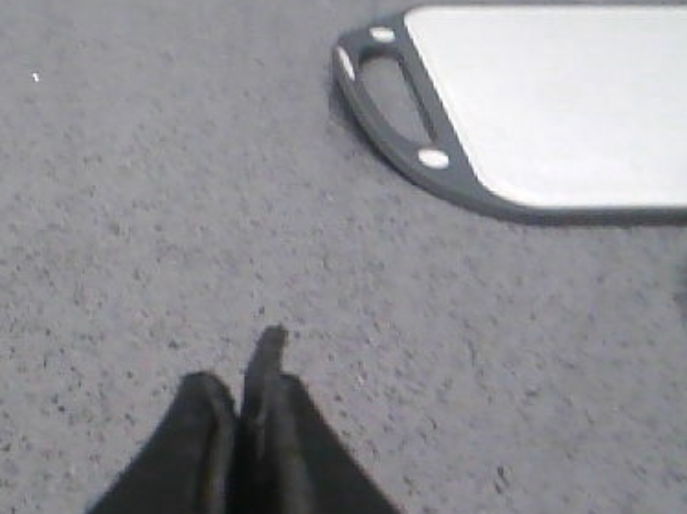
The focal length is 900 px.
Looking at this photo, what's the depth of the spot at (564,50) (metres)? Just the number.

0.589

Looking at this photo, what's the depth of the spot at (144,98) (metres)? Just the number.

0.508

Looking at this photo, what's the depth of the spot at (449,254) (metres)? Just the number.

0.411

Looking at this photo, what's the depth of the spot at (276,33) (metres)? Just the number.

0.594

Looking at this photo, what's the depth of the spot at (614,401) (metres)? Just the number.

0.346

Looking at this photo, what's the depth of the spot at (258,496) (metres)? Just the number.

0.105

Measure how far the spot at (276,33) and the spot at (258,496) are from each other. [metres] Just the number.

0.521

